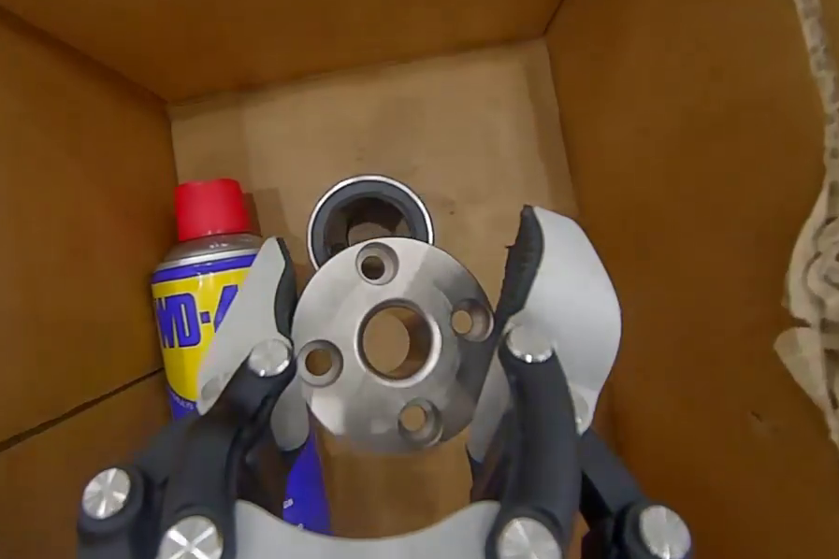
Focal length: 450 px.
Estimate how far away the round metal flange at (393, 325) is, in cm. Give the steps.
True span ~ 5.4 cm
Edges: (393, 237), (393, 451)
Apparent span = 451 - 237 = 214 px
Distance = focal length * true span / apparent span = 450 * 5.4 / 214 = 11.4 cm
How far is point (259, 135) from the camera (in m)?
0.256
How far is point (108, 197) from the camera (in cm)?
19.6
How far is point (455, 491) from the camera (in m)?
0.249
